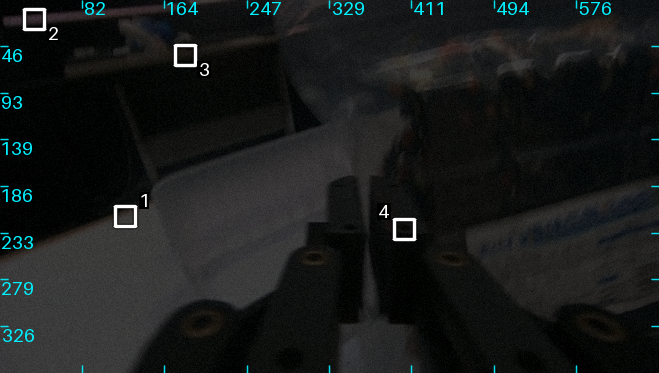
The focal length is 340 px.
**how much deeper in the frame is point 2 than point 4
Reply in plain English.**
The depth gap between point 4 and the farther point 2 is 1107 mm.

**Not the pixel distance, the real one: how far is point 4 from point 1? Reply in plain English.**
The real-world distance between point 4 and point 1 is approximately 438 mm.

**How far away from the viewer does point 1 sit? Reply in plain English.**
Point 1 is at a depth of 419 mm.

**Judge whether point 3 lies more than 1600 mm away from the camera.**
No

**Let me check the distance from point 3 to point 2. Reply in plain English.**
Straight-line distance, point 3 to point 2: 603 mm.

